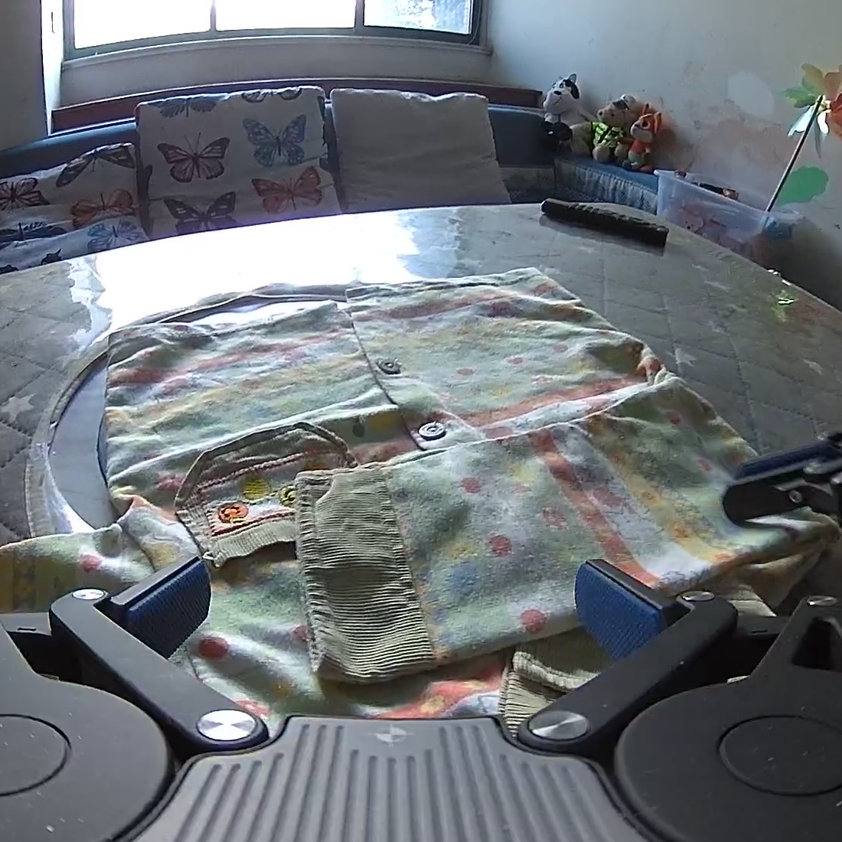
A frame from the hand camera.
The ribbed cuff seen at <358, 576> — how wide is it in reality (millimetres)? I'd put it at 38 millimetres.
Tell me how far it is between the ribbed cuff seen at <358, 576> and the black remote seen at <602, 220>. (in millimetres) Estimated: 606 millimetres.
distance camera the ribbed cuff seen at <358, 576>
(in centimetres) That's 19.3 centimetres.
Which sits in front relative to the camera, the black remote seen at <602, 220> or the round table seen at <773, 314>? The round table is closer to the camera.
